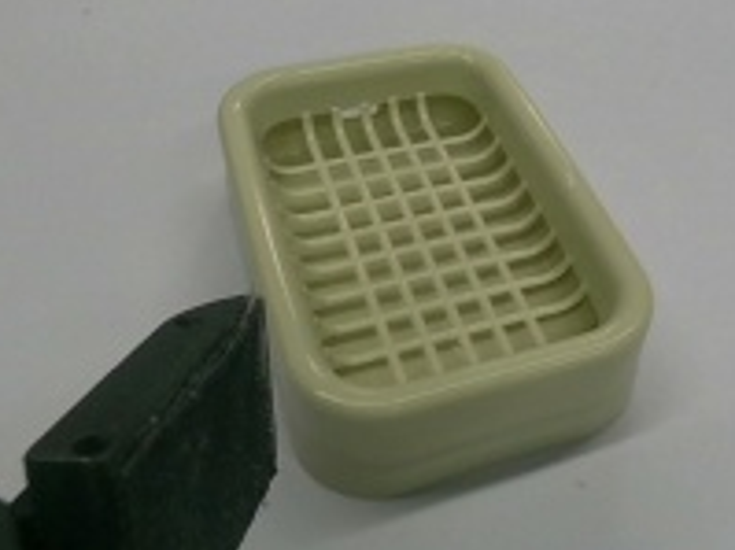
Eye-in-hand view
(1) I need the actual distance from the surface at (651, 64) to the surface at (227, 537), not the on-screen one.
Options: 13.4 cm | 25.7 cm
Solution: 25.7 cm
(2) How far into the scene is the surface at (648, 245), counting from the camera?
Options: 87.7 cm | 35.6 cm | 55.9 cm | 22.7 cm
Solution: 22.7 cm
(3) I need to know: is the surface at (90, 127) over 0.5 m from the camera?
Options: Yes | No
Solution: No
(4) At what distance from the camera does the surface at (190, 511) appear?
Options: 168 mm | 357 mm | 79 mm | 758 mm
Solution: 79 mm
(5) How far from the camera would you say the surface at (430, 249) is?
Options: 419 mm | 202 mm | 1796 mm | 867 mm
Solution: 202 mm
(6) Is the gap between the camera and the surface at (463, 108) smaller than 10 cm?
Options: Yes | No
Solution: No
